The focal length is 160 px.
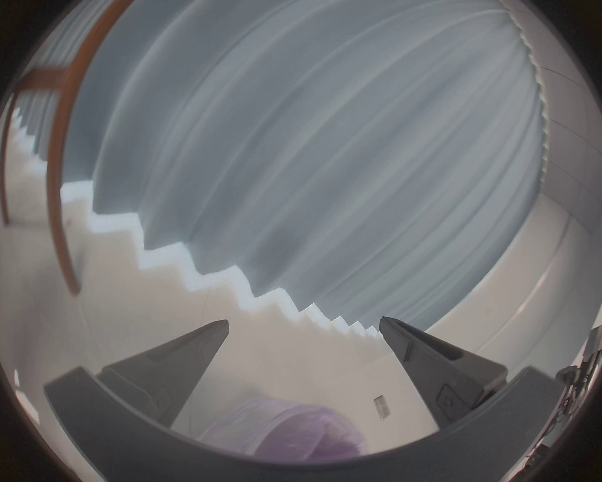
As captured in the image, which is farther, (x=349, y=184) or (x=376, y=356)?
(x=376, y=356)

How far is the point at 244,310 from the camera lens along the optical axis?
544 millimetres

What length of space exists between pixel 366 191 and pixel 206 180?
425 mm

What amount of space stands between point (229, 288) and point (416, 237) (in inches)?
30.99

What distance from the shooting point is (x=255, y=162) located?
1.257 feet

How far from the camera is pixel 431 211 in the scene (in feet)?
1.832

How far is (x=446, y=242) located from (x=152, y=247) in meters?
1.252

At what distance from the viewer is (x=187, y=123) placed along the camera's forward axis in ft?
0.941

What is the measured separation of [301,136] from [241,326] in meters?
0.584

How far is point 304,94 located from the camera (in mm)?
307

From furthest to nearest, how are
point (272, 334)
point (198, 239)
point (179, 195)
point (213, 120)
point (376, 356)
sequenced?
point (376, 356) > point (272, 334) > point (198, 239) > point (179, 195) > point (213, 120)

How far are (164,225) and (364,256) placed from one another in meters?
0.687

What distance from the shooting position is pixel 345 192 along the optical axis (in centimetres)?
46.4

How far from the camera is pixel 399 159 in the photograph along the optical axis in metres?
0.377

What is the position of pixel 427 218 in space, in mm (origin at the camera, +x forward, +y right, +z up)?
(574, 532, 99)

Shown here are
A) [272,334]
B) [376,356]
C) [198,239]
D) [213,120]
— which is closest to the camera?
[213,120]

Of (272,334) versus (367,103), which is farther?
(272,334)

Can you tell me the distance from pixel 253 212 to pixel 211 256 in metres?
0.227

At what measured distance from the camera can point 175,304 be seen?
1.255ft

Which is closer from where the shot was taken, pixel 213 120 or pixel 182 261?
pixel 213 120

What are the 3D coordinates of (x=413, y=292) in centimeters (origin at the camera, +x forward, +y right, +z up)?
(80.4, 65.7, -29.7)

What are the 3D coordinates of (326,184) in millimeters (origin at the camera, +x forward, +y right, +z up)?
(454, 75, 167)

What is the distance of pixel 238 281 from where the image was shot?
24.07 inches
